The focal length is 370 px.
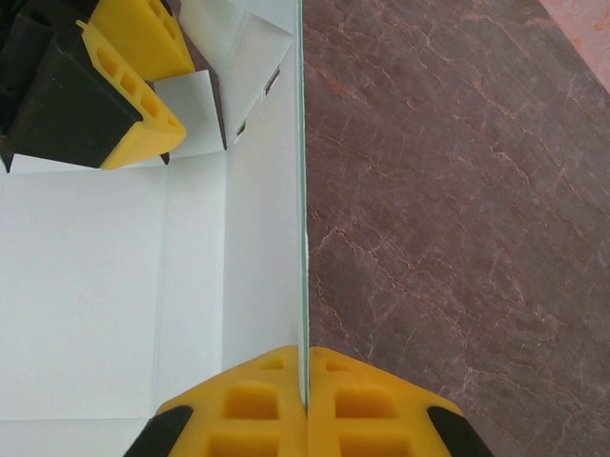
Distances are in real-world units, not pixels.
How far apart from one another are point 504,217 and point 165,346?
274mm

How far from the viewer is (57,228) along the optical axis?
0.202m

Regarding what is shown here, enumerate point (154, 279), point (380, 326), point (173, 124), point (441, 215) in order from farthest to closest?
point (441, 215), point (380, 326), point (154, 279), point (173, 124)

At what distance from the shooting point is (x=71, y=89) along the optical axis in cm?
13.7

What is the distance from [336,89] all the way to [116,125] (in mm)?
191

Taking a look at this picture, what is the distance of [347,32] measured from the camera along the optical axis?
12.32 inches

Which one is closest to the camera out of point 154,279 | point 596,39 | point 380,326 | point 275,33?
point 275,33

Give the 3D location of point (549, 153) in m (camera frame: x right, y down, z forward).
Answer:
(0.218, -0.065, 0.334)

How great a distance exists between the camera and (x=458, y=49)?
33.6 cm

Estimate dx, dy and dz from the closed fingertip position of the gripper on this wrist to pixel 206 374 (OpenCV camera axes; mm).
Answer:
(-53, 42, 97)

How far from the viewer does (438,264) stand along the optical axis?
0.288m

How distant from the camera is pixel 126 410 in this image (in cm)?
18.6

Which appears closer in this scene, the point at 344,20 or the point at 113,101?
the point at 113,101

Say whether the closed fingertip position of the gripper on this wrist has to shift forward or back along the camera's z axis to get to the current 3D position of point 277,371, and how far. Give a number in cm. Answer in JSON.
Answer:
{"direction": "back", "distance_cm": 1.7}

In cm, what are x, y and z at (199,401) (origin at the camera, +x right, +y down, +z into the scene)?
(-1.9, 3.1, 6.6)

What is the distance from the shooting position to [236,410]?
7.1cm

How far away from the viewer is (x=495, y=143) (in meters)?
0.323

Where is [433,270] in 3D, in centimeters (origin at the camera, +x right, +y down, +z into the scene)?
(9.5, 3.5, 28.5)

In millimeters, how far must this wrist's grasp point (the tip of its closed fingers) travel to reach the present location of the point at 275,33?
109

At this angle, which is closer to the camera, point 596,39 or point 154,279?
point 154,279

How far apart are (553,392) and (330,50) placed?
32.4cm

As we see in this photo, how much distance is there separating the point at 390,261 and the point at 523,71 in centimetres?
23.3

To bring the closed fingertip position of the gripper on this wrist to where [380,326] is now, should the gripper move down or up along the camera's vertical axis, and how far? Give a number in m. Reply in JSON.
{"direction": "down", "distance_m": 0.037}

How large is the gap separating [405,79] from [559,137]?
6.20 inches

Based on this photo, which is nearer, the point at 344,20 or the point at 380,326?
the point at 380,326

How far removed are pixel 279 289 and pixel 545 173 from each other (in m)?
0.315

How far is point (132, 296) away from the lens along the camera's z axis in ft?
0.652
